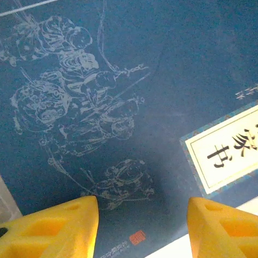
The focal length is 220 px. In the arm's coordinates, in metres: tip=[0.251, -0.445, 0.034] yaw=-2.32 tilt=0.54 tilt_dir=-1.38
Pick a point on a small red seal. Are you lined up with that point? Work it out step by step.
Small red seal: at (137, 236)
Going straight down, the gripper lands at: (140, 204)
Gap right in the image ≈ -0.001 m
Gap up in the image ≈ -0.015 m
Image right, in the arm's axes = (cos(yaw), sin(yaw)) = (cos(-2.32), sin(-2.32)) = (-0.681, -0.732)
Image up, in the arm's axes = (-sin(yaw), cos(yaw)) = (0.732, -0.681)
Move = gap right * image right + gap up * image up = -0.001 * (-0.681, -0.732) + (-0.015) * (0.732, -0.681) = (-0.010, 0.011) m
Target = tip + move = (0.251, -0.445) + (-0.010, 0.011) = (0.241, -0.434) m
Length of the move = sqrt((-0.010)^2 + 0.011^2) = 0.015 m
Lined up (within 0.02 m)? 0.015 < 0.02, so yes
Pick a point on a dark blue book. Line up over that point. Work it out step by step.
Dark blue book: at (134, 78)
Going straight down, the gripper lands at: (140, 204)
Gap right in the image ≈ -0.003 m
Gap up in the image ≈ 0.056 m
Image right, in the arm's axes = (cos(yaw), sin(yaw)) = (cos(-2.32), sin(-2.32)) = (-0.681, -0.732)
Image up, in the arm's axes = (-sin(yaw), cos(yaw)) = (0.732, -0.681)
Move = gap right * image right + gap up * image up = -0.003 * (-0.681, -0.732) + 0.056 * (0.732, -0.681) = (0.043, -0.036) m
Target = tip + move = (0.251, -0.445) + (0.043, -0.036) = (0.294, -0.481) m
Length of the move = sqrt(0.043^2 + (-0.036)^2) = 0.056 m
Already lined up (within 0.02 m)? 0.056 >= 0.02, so no
